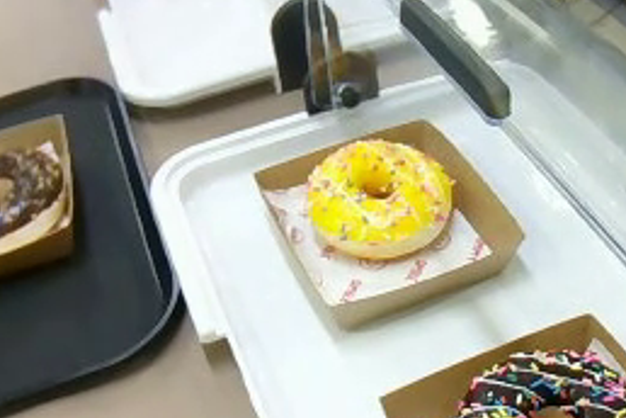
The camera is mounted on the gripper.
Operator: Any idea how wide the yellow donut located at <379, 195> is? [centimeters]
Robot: For the yellow donut located at <379, 195>, the width is 8.9 centimeters.
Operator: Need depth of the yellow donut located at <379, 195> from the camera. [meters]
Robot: The range from the camera to the yellow donut located at <379, 195> is 0.569 meters.
